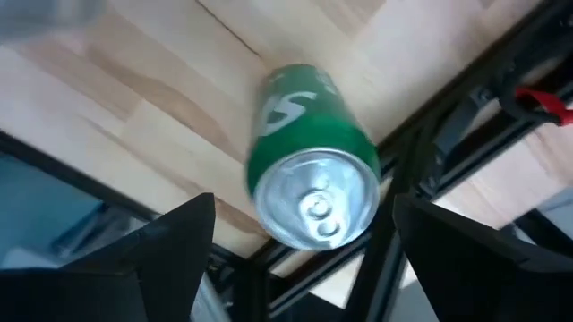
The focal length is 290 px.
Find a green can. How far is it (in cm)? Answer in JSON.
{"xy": [313, 164], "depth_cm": 11.8}
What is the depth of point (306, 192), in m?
0.12
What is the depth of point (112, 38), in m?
0.20
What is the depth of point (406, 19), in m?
0.20
